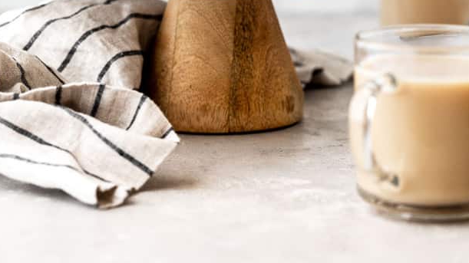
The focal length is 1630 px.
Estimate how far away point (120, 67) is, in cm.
110.5
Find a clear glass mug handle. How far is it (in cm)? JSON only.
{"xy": [366, 119], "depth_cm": 90.5}
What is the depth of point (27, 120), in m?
1.007
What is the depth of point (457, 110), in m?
0.901
